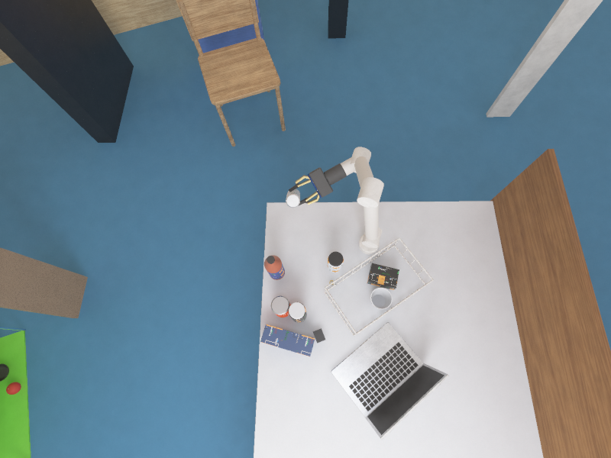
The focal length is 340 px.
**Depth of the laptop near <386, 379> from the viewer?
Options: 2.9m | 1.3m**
1.3m

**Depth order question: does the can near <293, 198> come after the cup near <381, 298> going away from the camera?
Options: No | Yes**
No

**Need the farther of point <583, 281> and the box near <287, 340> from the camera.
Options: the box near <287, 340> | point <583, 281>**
the box near <287, 340>

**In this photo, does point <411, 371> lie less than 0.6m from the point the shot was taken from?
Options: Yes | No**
No

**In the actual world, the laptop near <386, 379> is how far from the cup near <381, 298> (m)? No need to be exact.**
0.3m

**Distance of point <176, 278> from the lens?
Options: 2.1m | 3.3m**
2.1m

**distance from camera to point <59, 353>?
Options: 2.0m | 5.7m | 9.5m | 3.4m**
2.0m

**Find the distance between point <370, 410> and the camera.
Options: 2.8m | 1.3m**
1.3m

